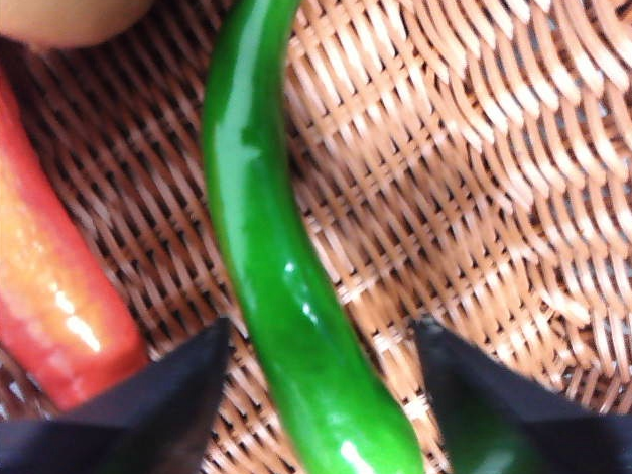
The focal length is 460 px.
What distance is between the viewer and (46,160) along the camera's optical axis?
0.423 feet

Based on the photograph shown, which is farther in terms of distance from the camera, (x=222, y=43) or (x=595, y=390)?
(x=595, y=390)

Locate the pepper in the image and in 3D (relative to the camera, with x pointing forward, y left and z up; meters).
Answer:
(271,246), at (0.109, 0.011, -0.002)

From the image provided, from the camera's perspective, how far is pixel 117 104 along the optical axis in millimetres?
128

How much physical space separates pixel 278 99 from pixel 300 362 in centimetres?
6.5

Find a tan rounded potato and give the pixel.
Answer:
(64,11)

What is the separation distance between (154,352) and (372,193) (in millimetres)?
80

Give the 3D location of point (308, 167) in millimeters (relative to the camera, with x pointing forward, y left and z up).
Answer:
(134, 2, 20)

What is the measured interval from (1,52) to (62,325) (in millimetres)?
77

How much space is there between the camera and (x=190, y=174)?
0.131 metres

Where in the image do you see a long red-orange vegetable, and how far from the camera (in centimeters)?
(44,276), 10.6 centimeters

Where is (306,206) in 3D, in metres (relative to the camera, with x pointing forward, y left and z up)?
(0.136, 0.003, 0.009)

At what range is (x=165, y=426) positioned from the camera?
89 millimetres

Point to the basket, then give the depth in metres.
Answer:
[478,178], 0.134 metres

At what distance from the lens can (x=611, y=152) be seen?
104 millimetres

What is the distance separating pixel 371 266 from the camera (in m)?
0.139

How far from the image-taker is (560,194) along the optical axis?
0.121 metres

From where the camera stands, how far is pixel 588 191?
0.379 feet

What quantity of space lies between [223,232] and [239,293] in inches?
0.62

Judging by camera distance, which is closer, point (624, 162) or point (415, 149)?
point (624, 162)
